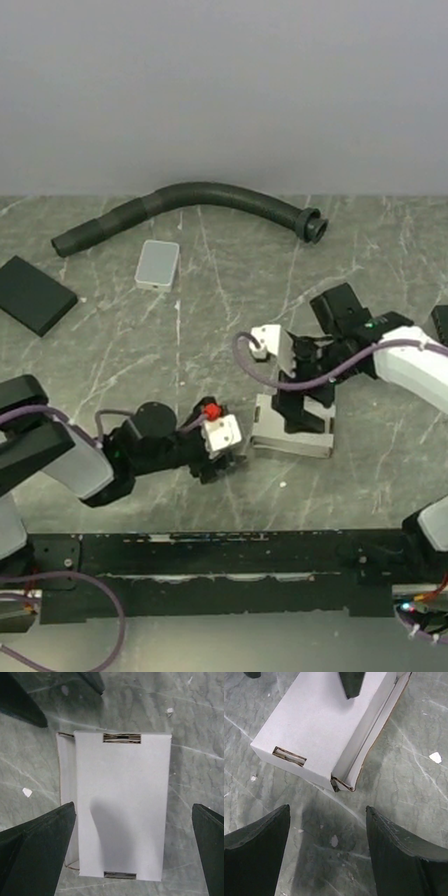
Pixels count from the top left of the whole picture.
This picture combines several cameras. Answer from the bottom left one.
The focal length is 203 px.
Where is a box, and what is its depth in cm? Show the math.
Pixel: (121, 802)
Edges: (61, 800), (166, 807)
Apparent size = sqrt((166 - 61)^2 + (807 - 800)^2) = 105 px
True size ≈ 9.3 cm
Depth = focal length * true size / apparent size = 203 * 9.3 / 105 = 18.0 cm
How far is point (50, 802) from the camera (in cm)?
20.5
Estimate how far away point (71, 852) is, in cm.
20.2
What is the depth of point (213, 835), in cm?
10.5
